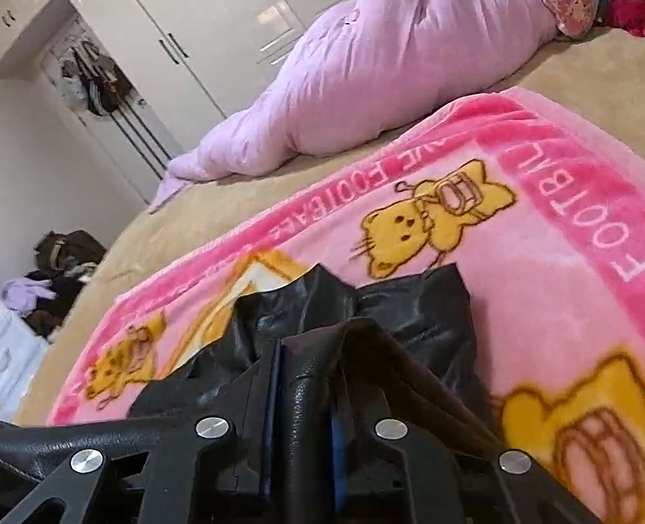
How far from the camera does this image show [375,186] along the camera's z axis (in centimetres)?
64.9

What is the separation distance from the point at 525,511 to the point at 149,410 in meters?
0.48

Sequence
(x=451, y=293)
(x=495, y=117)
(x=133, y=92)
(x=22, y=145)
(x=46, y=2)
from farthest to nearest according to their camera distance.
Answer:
1. (x=133, y=92)
2. (x=22, y=145)
3. (x=46, y=2)
4. (x=495, y=117)
5. (x=451, y=293)

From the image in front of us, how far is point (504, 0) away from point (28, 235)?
2859 mm

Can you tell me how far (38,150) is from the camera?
2.54 metres

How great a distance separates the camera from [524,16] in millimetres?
678

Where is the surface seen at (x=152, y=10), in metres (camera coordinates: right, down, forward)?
(-1.107, -1.666, 2.143)

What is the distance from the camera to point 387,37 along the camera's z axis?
69.1cm

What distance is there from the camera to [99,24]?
2132mm

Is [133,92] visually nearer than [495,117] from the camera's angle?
No

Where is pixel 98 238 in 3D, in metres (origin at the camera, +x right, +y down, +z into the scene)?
(-1.801, -0.183, 2.918)

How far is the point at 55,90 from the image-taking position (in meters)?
2.77

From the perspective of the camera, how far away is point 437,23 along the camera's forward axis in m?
0.67

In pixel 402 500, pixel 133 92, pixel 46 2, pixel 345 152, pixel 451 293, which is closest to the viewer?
pixel 402 500

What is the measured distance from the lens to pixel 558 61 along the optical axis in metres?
0.67

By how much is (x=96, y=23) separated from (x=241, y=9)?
1046mm

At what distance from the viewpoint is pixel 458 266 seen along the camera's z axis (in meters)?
0.41

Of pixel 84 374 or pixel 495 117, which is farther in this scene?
pixel 84 374

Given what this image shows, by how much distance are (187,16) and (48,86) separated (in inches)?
64.43

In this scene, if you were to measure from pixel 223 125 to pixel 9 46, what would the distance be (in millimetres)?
2487

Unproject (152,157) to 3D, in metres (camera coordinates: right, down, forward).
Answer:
(-1.479, -0.912, 3.252)

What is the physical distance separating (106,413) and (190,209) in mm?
877

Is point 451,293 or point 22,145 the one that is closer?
point 451,293
